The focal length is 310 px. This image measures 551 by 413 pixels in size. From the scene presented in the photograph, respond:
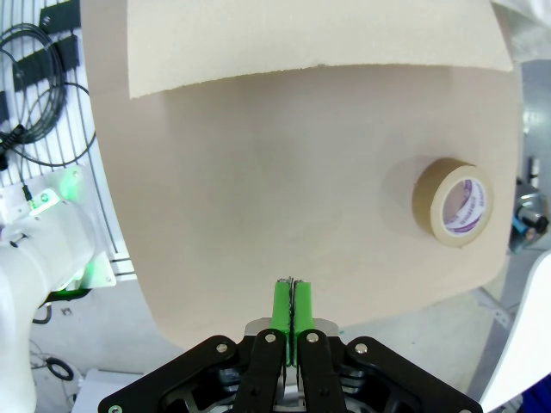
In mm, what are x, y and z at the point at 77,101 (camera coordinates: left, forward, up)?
(345, 438, 194)

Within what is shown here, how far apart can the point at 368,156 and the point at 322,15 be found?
8.12 inches

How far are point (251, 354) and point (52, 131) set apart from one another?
56.2 centimetres

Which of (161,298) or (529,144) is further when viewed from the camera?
(529,144)

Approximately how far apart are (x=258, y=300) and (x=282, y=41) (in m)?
0.335

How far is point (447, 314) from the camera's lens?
1628mm

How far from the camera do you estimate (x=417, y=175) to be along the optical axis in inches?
15.22

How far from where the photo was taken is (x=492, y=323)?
5.779 feet

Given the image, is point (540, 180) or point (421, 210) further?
point (540, 180)

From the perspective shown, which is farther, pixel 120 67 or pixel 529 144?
pixel 529 144

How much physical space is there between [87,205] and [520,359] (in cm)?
116.4

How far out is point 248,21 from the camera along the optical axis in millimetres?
194

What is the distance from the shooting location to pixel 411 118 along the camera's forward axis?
360mm

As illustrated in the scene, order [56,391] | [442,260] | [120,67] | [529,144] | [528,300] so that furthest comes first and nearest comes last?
[56,391]
[529,144]
[528,300]
[442,260]
[120,67]

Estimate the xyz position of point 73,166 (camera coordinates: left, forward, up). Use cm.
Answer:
(36.0, 46.9, 8.3)

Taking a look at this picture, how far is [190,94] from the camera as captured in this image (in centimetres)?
32.6

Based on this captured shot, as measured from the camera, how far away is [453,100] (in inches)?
13.98

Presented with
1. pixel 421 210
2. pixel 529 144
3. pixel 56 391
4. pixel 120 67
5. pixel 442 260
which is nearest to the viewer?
pixel 120 67

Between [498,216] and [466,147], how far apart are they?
0.477ft

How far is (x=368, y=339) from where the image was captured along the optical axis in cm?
10.2

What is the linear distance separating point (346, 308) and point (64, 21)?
26.35 inches

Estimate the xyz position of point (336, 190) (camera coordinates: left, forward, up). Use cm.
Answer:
(-7.4, 38.2, 2.8)

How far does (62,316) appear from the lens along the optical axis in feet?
4.217
